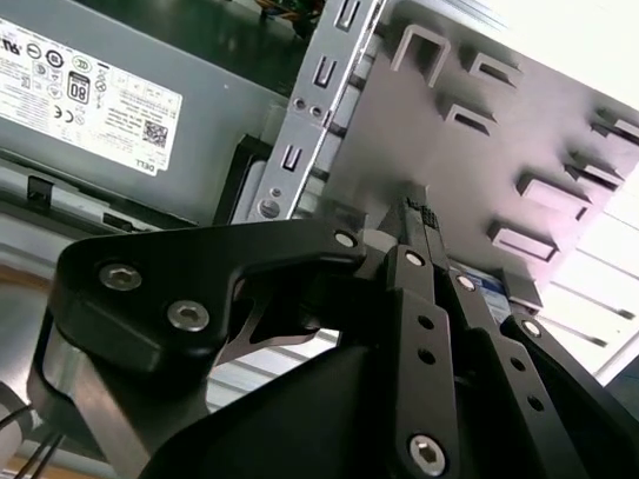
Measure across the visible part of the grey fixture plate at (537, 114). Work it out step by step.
Physical span ≈ 20.9 cm
Edges: (360, 100), (596, 213)
Span in pixels = √((596 − 360)² + (213 − 100)²) = 262 px
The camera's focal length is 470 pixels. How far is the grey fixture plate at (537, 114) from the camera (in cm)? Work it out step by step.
Depth = focal length × physical span ÷ span in pixels = 470 × 20.9 ÷ 262 = 37.5 cm
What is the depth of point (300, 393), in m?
0.074
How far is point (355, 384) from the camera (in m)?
0.082
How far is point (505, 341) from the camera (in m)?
0.102
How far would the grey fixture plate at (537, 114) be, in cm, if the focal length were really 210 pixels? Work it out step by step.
Depth = focal length × physical span ÷ span in pixels = 210 × 20.9 ÷ 262 = 16.8 cm
